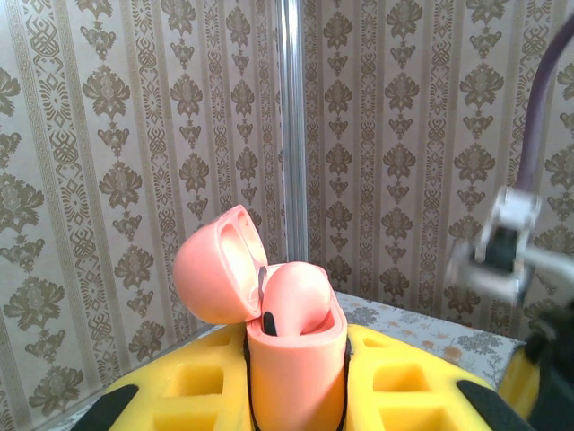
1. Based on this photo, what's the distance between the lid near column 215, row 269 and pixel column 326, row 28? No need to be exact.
roughly 80 cm
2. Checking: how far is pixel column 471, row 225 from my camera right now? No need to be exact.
66 cm from the camera.
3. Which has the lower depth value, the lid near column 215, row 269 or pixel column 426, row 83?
The nearer one is the lid near column 215, row 269.
